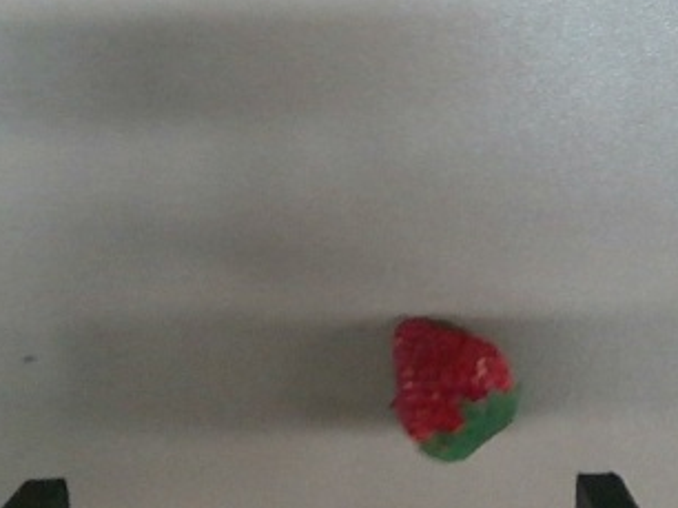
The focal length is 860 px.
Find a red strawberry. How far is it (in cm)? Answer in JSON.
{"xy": [457, 391], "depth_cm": 20.8}
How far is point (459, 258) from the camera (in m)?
0.230
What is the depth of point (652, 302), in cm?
23.0
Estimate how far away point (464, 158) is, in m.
0.227
